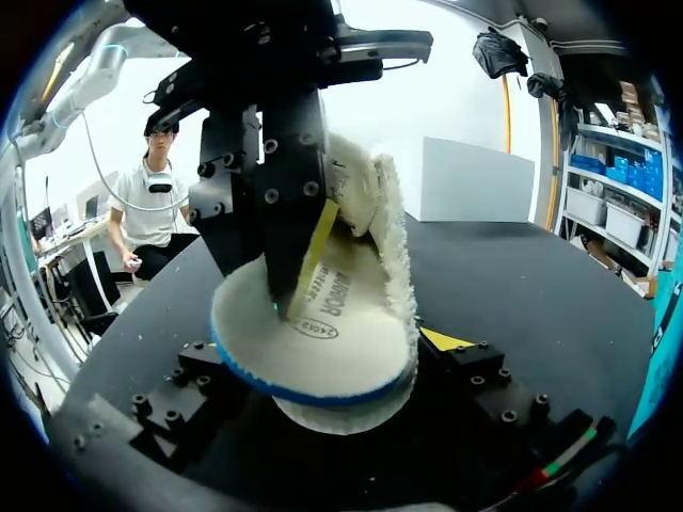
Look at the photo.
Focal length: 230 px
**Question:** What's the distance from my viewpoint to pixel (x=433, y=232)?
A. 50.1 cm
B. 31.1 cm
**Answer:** B.

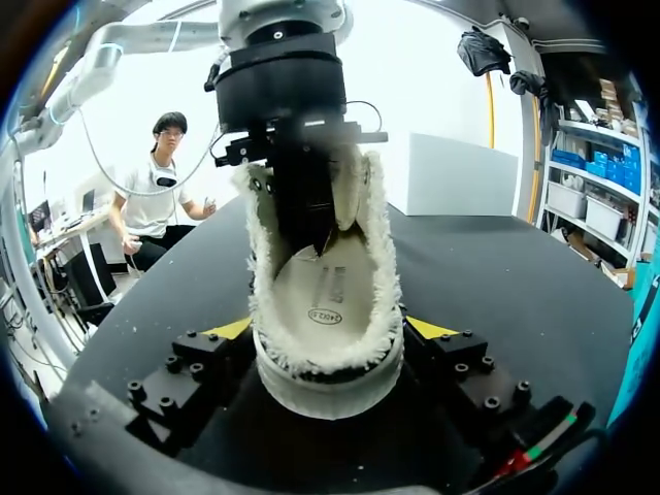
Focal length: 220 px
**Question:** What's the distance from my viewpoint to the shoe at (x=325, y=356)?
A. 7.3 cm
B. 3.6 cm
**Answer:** A.

